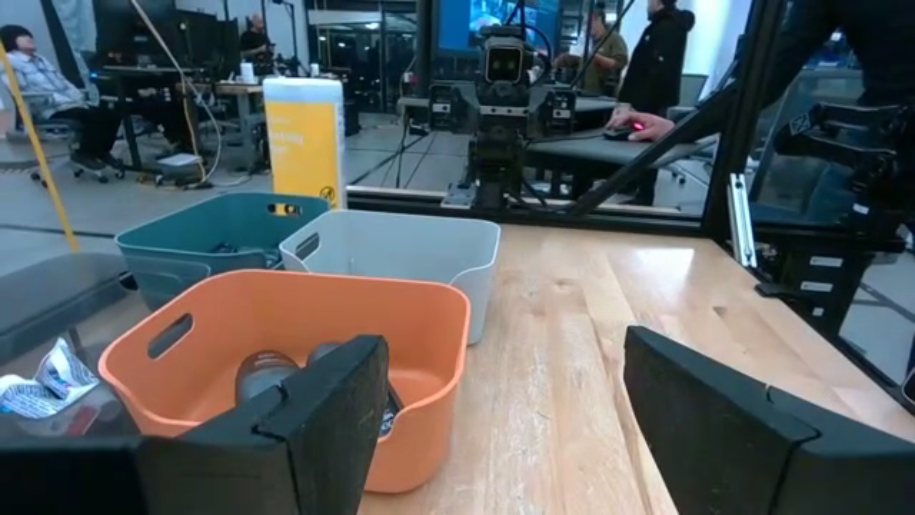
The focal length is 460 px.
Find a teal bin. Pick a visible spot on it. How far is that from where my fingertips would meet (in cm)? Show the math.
Where the fingertips would meet: pixel (504, 342), depth ~ 11.0 cm
Teal bin: pixel (220, 236), depth ~ 56.1 cm
Forward = object depth - fingertip depth = 56.1 - 11.0 = 45.1 cm
Right of the fingertips ~ -30.3 cm
Down from the fingertips ~ -5.0 cm
Distance = sqrt(forward**2 + right**2 + down**2) = sqrt(45.1**2 + (-30.3)**2 + (-5.0)**2) = 54.6 cm
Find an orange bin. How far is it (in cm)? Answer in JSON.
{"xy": [249, 312], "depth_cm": 35.7}
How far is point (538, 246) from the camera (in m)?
0.68
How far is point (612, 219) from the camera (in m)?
0.75
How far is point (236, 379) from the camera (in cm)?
32.9
